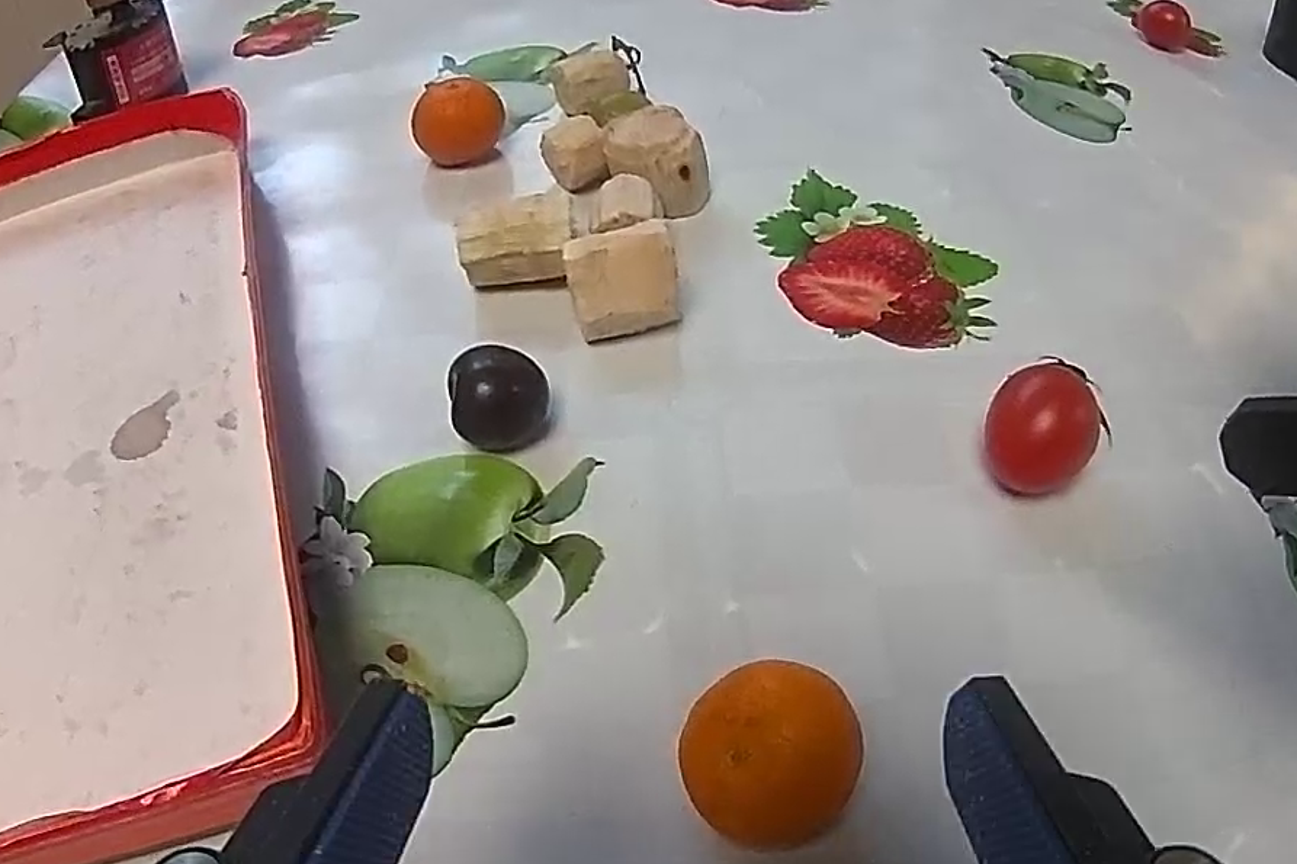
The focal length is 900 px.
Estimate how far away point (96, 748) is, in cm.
17.1
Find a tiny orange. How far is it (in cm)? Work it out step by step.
Location: (767, 748)
Edges: (679, 753), (862, 753)
Size in pixels = 862 − 679 = 183 px
True size ≈ 3.5 cm
Distance = focal length × true size ÷ size in pixels = 900 × 3.5 ÷ 183 = 17.2 cm
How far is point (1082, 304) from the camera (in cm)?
28.0
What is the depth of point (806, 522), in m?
0.223
